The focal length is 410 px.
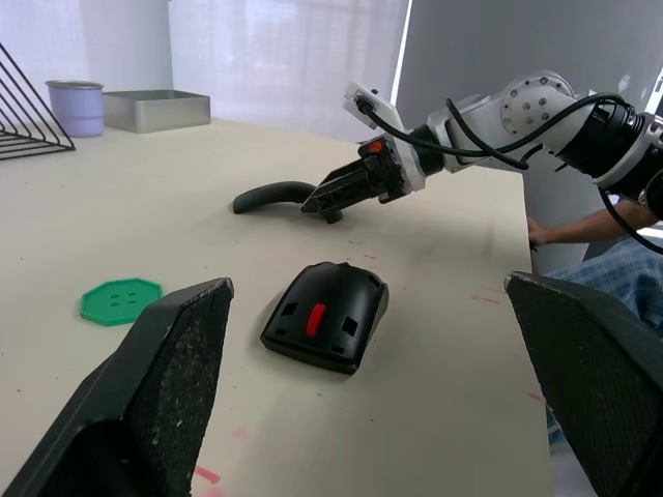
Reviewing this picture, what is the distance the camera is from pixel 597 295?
7.7 cm

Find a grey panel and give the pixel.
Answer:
(487, 42)

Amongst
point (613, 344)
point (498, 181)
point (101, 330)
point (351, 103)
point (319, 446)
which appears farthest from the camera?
point (498, 181)

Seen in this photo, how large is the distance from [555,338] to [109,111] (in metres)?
0.81

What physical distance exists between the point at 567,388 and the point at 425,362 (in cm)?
16.5

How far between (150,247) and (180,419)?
29.0 centimetres

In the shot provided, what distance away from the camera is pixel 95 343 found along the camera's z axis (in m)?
0.22

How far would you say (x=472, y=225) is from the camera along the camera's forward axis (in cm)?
46.0

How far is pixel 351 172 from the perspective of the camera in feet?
1.31

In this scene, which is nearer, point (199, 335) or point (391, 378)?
point (199, 335)

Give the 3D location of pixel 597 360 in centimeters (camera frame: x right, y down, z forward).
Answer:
(4.6, 1.9, 6.9)

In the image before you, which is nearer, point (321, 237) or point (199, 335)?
point (199, 335)

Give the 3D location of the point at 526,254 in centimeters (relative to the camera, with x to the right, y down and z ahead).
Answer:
(19.2, 0.6, 39.9)

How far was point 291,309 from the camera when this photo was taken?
0.822 feet

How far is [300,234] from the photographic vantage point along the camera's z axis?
38.5 centimetres

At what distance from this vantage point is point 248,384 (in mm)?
206

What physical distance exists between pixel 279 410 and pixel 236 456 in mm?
30

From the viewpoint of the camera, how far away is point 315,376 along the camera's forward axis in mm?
218
